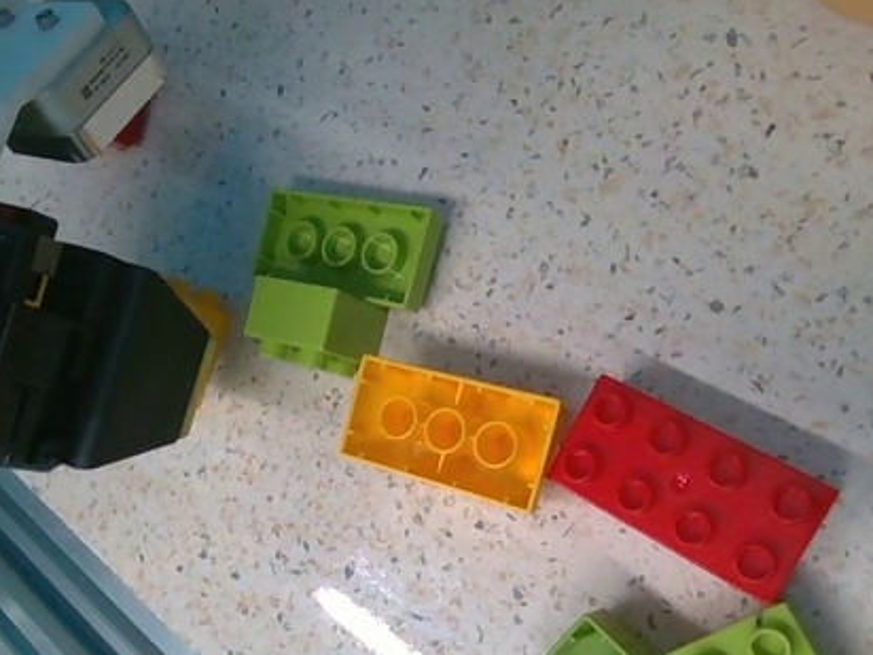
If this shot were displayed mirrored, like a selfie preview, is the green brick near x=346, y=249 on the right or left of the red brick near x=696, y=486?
right

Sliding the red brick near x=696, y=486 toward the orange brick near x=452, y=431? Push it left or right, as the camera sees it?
left

